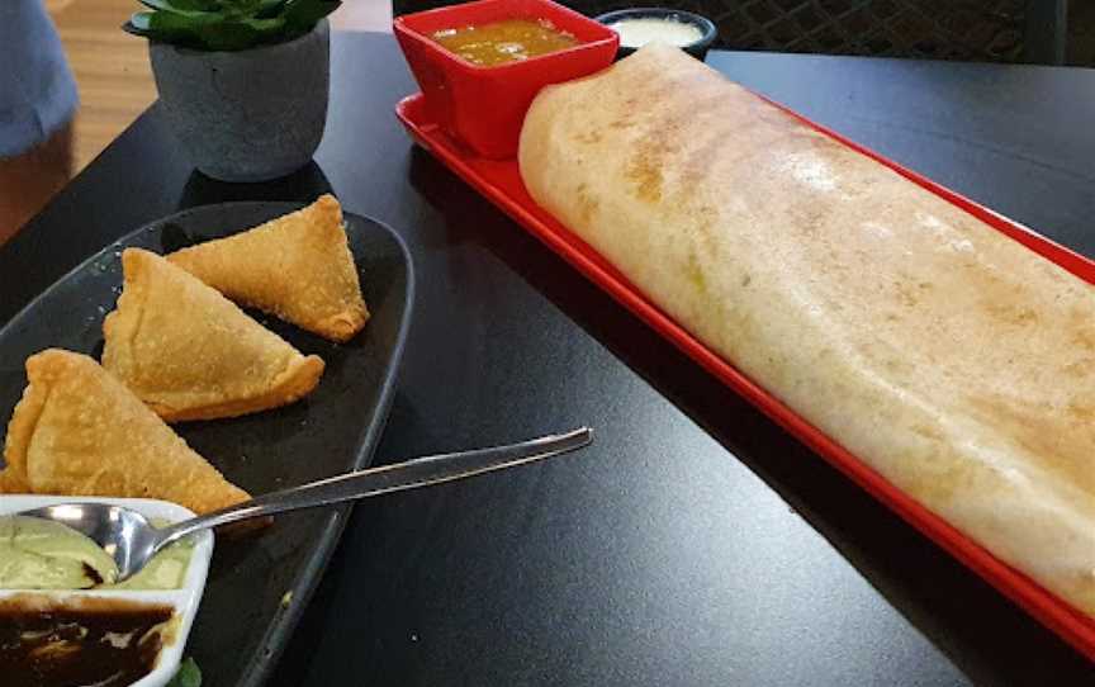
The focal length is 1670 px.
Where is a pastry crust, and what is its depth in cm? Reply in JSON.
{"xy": [197, 347], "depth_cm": 60.3}
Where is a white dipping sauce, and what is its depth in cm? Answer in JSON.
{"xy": [655, 32], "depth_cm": 83.0}
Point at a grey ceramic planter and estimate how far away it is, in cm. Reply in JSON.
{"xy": [247, 104], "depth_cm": 73.4}
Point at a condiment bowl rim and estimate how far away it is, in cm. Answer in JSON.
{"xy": [664, 14], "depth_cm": 84.0}
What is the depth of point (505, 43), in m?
0.78
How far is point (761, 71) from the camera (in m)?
0.84
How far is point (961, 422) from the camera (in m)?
0.55
